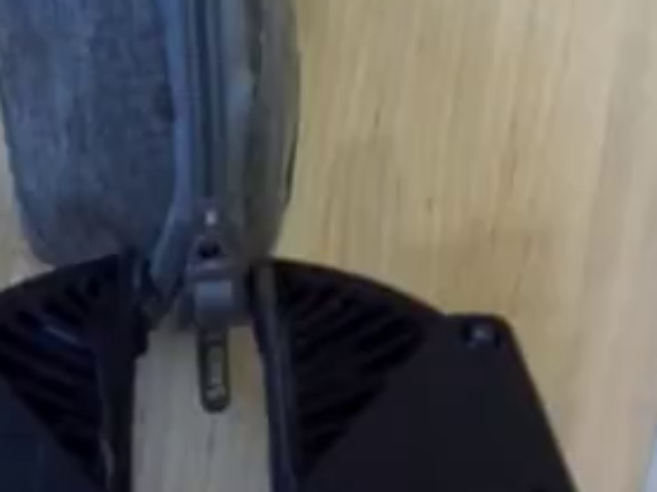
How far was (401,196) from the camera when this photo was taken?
11.07 inches

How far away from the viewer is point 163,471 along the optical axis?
254mm

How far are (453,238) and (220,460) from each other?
0.335 ft

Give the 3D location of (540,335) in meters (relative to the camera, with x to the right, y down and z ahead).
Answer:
(0.068, 0.029, 0.296)

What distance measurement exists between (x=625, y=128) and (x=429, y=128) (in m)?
0.070

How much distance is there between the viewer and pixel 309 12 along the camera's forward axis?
0.895 feet

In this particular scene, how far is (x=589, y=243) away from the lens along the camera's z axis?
30.2 cm

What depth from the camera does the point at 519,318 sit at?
293 mm

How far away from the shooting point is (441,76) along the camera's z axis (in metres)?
0.287

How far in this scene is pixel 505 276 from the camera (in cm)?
29.2

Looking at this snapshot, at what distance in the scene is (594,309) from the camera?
11.90 inches

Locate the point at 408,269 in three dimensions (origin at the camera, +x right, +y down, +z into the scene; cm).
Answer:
(2.5, 0.7, 28.1)

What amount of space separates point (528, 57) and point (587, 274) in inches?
2.92

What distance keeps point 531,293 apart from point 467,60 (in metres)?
0.079

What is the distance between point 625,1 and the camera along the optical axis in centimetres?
31.0

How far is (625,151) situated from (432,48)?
0.076m

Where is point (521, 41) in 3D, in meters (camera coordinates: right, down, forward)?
(0.063, -0.068, 0.297)

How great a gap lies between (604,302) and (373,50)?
0.373ft
